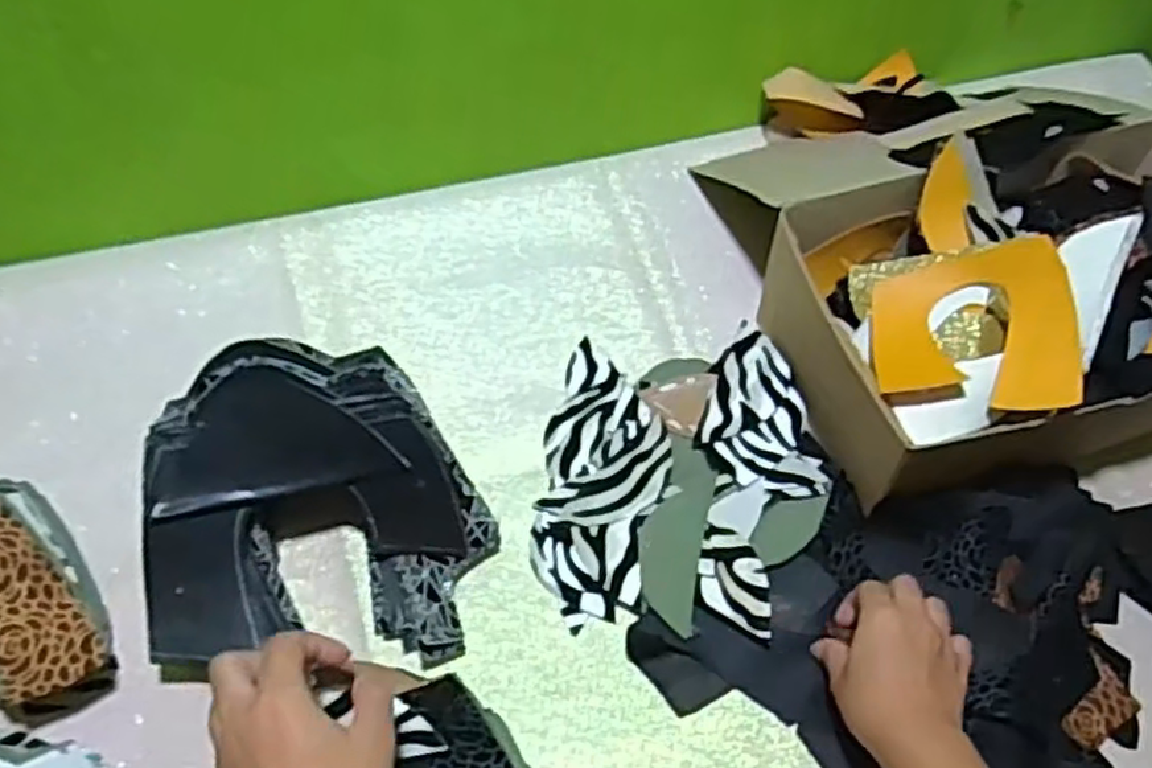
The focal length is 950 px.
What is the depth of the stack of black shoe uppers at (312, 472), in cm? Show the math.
Endpoints: (142, 523), (498, 523)
Physical size ~ 22.0 cm
Apparent size = 498 - 142 = 356 px
Depth = focal length * physical size / apparent size = 950 * 22.0 / 356 = 58.7 cm
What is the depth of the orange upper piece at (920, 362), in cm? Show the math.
Endpoints: (869, 324), (1078, 324)
Physical size ~ 13.1 cm
Apparent size = 1078 - 869 = 209 px
Depth = focal length * physical size / apparent size = 950 * 13.1 / 209 = 59.5 cm
